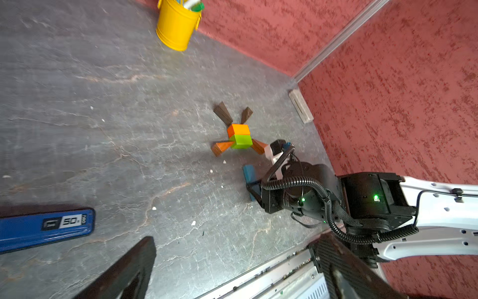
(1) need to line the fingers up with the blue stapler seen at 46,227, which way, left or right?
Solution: To center on the blue stapler seen at 46,227, the arm must translate left.
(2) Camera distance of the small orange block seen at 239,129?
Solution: The estimated depth of the small orange block seen at 239,129 from the camera is 47.9 centimetres.
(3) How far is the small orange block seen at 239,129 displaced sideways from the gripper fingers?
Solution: The left/right gap between the gripper fingers and the small orange block seen at 239,129 measures 0.6 centimetres right.
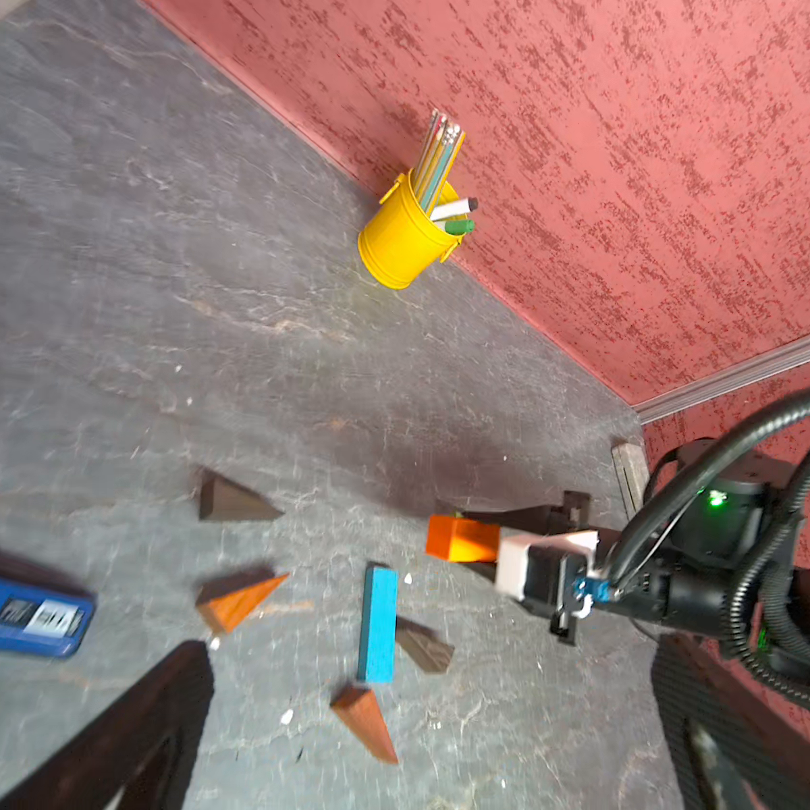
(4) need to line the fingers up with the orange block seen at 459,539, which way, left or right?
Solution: To center on the orange block seen at 459,539, the arm must translate right.
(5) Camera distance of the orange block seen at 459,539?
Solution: The estimated depth of the orange block seen at 459,539 from the camera is 35.8 centimetres.
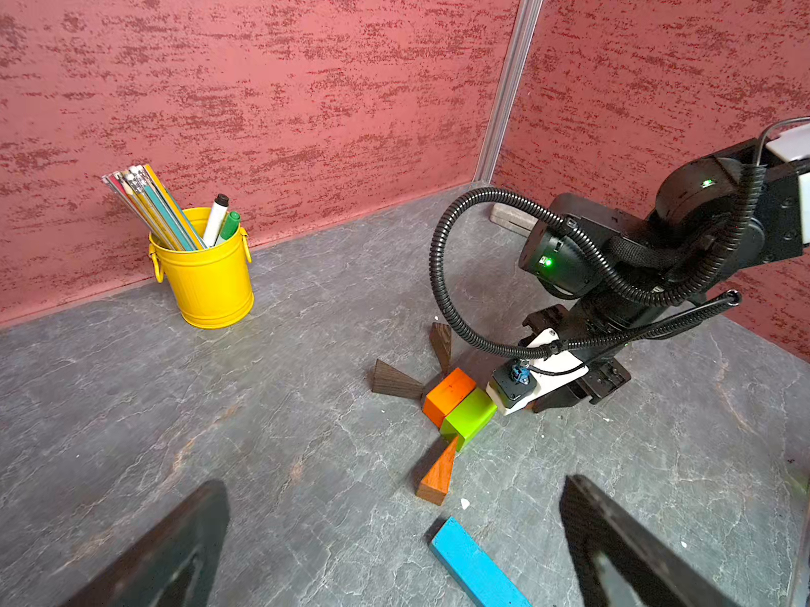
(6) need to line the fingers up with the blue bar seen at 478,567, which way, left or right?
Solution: To center on the blue bar seen at 478,567, the arm must translate right.
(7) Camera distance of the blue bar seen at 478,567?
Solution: The estimated depth of the blue bar seen at 478,567 from the camera is 28.6 centimetres.
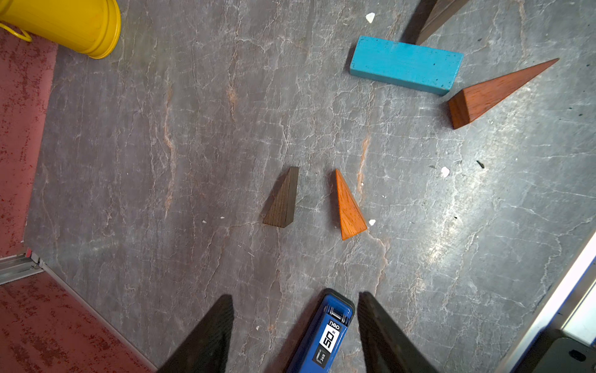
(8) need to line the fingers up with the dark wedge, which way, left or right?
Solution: To center on the dark wedge, the arm must translate left.
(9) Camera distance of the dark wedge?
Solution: The estimated depth of the dark wedge from the camera is 21.4 centimetres.
